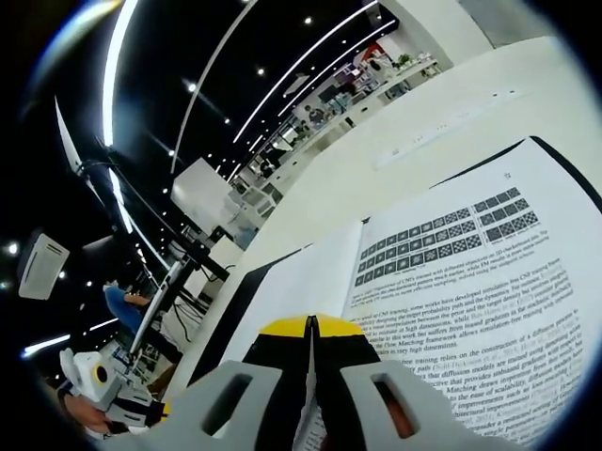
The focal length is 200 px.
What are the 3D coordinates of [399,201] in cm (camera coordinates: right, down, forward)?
(9.5, -3.0, 19.3)

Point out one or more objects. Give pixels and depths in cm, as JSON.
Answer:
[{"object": "printed page", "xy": [471, 282], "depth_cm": 7.5}]

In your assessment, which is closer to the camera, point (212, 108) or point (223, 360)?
point (223, 360)

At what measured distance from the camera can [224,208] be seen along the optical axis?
13.467 ft

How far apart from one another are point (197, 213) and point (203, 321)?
14.392 feet

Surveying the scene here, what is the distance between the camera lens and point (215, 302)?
463 mm

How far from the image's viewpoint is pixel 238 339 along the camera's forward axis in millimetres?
228

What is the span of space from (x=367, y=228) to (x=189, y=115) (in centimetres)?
371.5

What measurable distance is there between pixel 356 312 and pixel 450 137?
239 mm

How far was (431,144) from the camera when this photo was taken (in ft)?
0.710

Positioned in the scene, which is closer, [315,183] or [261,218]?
[315,183]

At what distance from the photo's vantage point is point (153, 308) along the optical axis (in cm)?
30.5

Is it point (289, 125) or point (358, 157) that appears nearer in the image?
point (358, 157)

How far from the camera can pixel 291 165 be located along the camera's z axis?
8.392 feet

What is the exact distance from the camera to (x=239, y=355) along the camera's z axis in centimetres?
19.6

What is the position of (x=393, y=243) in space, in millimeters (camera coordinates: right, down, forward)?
(66, 11, 145)

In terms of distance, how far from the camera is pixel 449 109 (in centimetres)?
23.8

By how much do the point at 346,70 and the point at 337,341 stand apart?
17.338ft
